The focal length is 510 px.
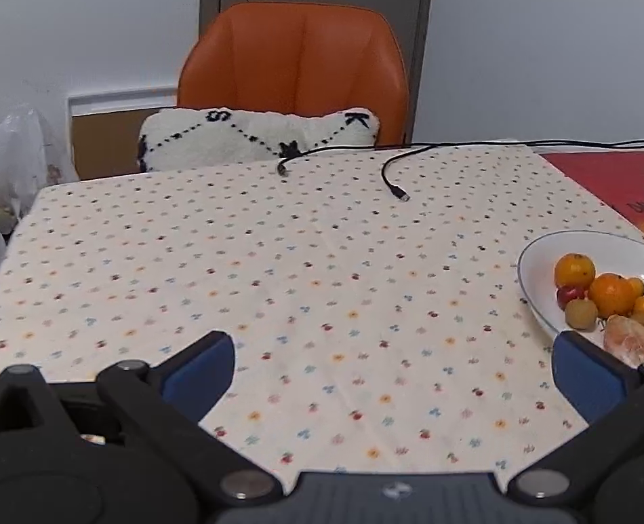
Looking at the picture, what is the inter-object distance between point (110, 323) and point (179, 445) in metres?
0.348

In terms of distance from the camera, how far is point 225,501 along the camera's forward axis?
0.061 m

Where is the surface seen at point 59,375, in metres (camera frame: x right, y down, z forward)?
(-0.198, 0.086, 0.334)

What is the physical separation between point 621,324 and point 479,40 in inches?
57.65

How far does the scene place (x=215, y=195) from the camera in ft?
1.890

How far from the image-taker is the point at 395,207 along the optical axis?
1.873 ft

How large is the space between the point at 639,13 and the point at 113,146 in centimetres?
166.8

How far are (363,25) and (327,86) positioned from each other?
0.503 feet

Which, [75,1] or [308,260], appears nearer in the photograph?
[308,260]

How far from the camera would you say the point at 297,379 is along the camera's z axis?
353 millimetres

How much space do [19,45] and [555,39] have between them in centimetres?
175.8

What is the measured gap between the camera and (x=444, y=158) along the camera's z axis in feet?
2.284

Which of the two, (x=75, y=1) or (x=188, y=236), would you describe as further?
(x=75, y=1)

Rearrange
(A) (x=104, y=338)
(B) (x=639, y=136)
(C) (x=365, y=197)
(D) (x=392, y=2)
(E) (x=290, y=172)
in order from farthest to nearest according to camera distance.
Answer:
(D) (x=392, y=2), (B) (x=639, y=136), (E) (x=290, y=172), (C) (x=365, y=197), (A) (x=104, y=338)

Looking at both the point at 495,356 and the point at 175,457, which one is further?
the point at 495,356

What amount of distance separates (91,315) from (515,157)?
0.627m

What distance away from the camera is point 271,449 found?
11.85 inches

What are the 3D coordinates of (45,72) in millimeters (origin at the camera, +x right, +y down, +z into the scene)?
(-1012, -633, 1516)

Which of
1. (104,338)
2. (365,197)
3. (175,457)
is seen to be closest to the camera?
(175,457)

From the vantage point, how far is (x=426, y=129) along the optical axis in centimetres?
197.3

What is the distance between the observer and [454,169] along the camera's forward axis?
666mm

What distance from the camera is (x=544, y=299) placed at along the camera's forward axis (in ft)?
1.348

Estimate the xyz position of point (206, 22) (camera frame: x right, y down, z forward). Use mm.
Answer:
(-432, -825, 1608)
